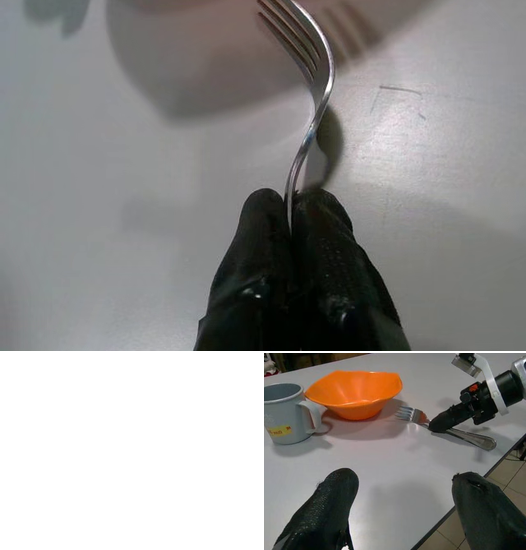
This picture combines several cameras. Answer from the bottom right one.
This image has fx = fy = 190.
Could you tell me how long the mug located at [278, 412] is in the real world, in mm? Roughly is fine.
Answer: roughly 104 millimetres
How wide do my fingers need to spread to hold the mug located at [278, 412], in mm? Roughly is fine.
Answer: roughly 71 millimetres
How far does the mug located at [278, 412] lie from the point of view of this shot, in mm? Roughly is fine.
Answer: roughly 263 millimetres
